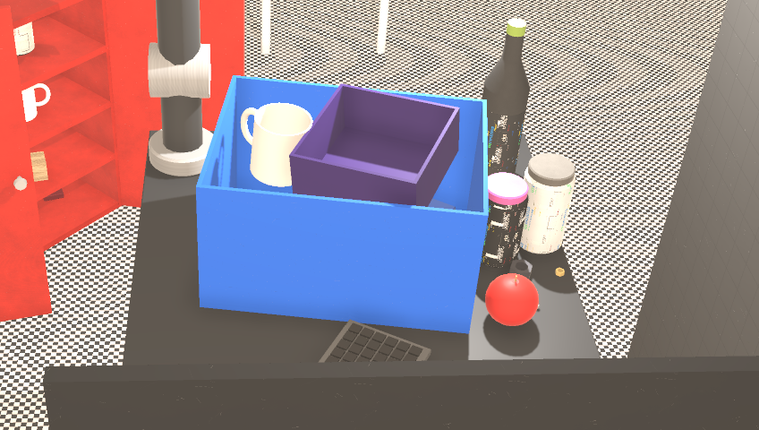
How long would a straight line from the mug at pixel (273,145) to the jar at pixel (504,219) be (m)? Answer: 0.37 metres
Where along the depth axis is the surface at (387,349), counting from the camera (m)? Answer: 1.63 metres
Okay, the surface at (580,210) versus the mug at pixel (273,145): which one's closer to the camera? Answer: The mug at pixel (273,145)
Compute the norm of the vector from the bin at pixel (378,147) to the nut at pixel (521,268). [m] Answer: 0.30 metres
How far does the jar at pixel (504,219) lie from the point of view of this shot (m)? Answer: 1.76 metres
